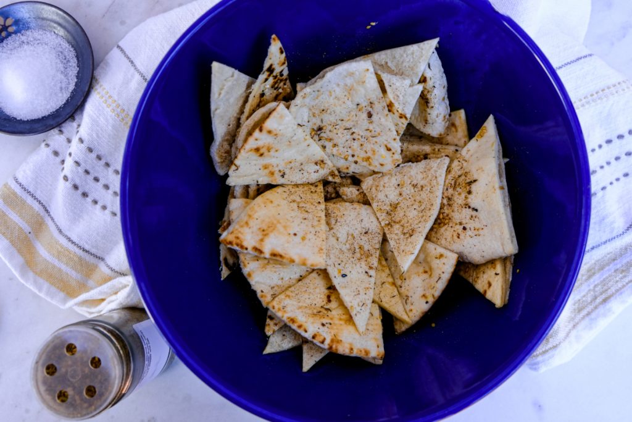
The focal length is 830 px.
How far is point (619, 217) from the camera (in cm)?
52.8
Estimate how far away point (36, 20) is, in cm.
53.4
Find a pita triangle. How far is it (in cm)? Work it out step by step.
Position in the image: (476, 203)
Edge pixels: (472, 262), (490, 115)
Size in the image = √((490 − 472)² + (262 − 115)²) = 148 px
Real size ≈ 8.1 cm
Distance = focal length × real size / size in the image = 830 × 8.1 / 148 = 45.4 cm
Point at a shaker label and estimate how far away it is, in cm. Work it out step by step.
Position in the image: (152, 350)
Edge pixels: (149, 319), (154, 377)
Size in the image = √((154 − 149)² + (377 − 319)²) = 58 px
Real size ≈ 3.6 cm
Distance = focal length × real size / size in the image = 830 × 3.6 / 58 = 51.5 cm
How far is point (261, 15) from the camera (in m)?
0.449
